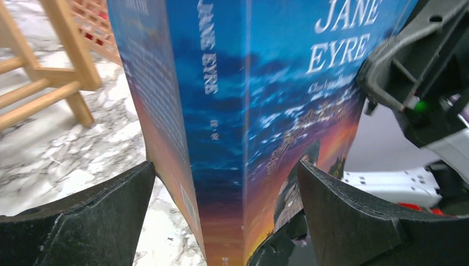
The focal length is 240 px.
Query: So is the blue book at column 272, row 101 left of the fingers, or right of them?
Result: right
